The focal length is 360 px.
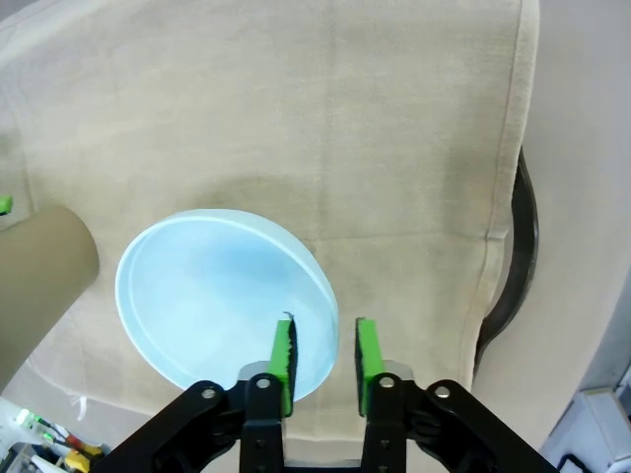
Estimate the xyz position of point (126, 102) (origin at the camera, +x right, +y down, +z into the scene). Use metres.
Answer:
(-0.108, -0.080, 0.174)

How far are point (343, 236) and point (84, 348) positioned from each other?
26.0 cm

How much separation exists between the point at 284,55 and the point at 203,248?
0.101 metres

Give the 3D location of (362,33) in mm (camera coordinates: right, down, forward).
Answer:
(22, -99, 150)

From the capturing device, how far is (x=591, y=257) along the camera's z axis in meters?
0.186

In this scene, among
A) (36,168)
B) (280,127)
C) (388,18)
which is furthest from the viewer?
(36,168)

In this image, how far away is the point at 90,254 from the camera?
0.680 ft

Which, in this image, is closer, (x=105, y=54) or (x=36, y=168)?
(x=105, y=54)

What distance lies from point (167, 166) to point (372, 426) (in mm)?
170

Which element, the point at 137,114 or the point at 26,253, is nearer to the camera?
the point at 26,253

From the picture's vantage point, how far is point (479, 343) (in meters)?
0.191

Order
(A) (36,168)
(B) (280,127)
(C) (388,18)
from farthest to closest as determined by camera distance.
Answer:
(A) (36,168) > (B) (280,127) > (C) (388,18)

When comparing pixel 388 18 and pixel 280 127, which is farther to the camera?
pixel 280 127

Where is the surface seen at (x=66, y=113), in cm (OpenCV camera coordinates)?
(-15.9, -8.2, 17.9)

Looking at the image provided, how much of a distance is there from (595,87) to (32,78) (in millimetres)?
347

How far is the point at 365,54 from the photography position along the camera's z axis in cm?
15.5

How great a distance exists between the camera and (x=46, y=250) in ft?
0.539

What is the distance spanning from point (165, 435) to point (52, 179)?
8.27 inches

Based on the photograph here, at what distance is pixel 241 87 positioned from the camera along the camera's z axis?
167 mm

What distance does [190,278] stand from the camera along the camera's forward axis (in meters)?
0.170

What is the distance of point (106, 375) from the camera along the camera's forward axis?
0.878 ft

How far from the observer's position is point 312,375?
0.526 feet

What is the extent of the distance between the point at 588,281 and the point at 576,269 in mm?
17
